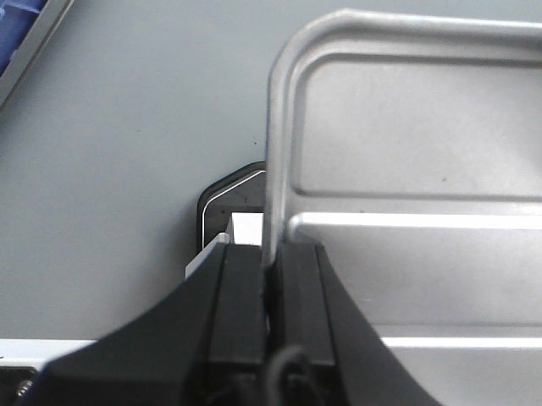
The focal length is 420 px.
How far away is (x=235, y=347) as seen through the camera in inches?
3.19

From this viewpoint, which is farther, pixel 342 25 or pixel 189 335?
pixel 342 25

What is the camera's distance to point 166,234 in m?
1.037

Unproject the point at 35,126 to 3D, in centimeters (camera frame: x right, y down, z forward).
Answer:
(-49.4, -12.7, 93.1)

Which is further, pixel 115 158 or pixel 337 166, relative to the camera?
pixel 115 158

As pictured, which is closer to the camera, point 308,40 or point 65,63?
point 308,40

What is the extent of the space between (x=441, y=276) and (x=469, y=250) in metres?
0.013

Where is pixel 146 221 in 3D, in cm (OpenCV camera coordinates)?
(-27.6, 8.9, 101.6)

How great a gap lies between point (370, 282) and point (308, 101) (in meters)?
0.066

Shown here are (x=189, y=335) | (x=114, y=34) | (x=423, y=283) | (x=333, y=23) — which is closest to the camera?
(x=189, y=335)

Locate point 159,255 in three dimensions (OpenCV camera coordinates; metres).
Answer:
(-0.253, 0.176, 1.049)

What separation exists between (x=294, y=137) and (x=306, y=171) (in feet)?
0.039

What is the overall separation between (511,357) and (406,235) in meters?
0.065

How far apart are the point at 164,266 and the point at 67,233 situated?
241 mm

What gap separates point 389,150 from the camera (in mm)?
140

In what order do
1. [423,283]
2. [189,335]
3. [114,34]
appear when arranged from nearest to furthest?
[189,335] < [423,283] < [114,34]

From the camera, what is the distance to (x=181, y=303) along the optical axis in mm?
89

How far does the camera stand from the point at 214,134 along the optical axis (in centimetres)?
98.1

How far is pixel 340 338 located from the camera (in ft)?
0.264

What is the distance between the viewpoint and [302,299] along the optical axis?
9.4 centimetres

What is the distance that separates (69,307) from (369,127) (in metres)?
1.114

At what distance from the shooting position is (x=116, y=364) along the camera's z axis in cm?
6.4

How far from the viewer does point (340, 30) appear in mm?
124
